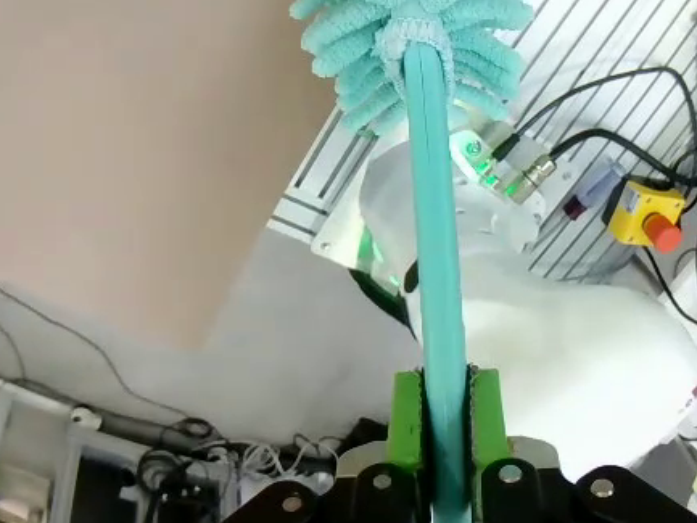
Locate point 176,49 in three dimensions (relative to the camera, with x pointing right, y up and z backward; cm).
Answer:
(-12.9, 15.3, -39.7)

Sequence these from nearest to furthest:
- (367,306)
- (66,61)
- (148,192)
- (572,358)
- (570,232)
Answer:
1. (572,358)
2. (66,61)
3. (148,192)
4. (570,232)
5. (367,306)

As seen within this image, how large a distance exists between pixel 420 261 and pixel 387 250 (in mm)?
445

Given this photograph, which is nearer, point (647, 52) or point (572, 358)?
point (572, 358)

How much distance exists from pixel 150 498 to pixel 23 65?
1.61m

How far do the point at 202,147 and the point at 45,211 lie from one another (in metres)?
0.15

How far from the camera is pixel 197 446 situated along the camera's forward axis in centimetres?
191.9

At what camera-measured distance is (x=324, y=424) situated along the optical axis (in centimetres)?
196.2

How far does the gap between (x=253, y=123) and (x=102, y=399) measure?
5.394 ft

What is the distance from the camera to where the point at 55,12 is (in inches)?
14.36

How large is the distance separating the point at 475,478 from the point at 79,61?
408 millimetres

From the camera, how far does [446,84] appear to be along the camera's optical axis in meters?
0.14

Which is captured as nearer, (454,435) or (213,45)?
(454,435)

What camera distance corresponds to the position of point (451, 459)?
128mm

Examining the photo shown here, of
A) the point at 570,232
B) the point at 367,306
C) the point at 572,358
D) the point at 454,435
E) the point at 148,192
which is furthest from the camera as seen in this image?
the point at 367,306

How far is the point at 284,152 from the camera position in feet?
1.50

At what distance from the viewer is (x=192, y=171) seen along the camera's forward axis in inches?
18.04

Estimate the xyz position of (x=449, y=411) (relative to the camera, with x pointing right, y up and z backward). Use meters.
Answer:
(0.023, -0.034, -0.129)

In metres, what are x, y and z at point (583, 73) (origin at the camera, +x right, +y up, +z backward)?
(0.258, 0.209, -0.590)

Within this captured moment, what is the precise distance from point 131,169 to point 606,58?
503 mm

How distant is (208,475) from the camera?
5.991 ft

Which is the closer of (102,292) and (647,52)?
(102,292)

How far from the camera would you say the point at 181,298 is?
0.53m
